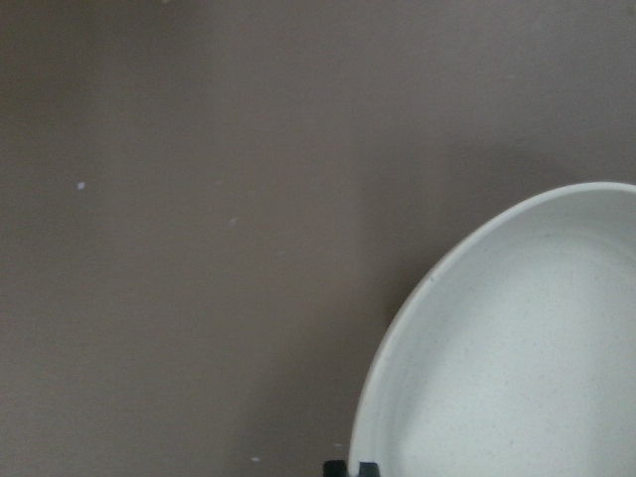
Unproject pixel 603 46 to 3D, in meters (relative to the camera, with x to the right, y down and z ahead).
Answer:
(0.131, -0.090, 0.211)

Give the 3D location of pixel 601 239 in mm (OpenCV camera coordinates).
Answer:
(115, -1, 187)

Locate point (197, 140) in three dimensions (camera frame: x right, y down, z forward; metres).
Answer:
(-0.050, -0.041, 0.189)

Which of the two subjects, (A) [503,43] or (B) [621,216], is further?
(A) [503,43]

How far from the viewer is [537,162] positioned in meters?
0.210

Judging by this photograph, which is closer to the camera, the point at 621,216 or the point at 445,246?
the point at 621,216

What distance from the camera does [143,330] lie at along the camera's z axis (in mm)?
189

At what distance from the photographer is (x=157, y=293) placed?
18.9cm

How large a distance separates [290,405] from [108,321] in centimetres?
8.3

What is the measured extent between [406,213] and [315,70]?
72 millimetres

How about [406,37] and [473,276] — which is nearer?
[473,276]

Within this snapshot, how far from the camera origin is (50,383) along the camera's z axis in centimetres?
18.5

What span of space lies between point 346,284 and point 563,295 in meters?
0.091

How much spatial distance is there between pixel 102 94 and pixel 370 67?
11.0 cm

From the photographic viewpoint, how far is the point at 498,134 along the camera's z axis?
0.207 meters

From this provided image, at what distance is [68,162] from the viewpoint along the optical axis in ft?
0.598

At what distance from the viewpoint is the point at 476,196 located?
8.13 inches

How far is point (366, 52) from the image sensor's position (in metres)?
0.197

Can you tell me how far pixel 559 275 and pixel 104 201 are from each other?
0.188m

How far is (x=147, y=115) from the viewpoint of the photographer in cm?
18.6

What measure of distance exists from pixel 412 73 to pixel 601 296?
4.93 inches
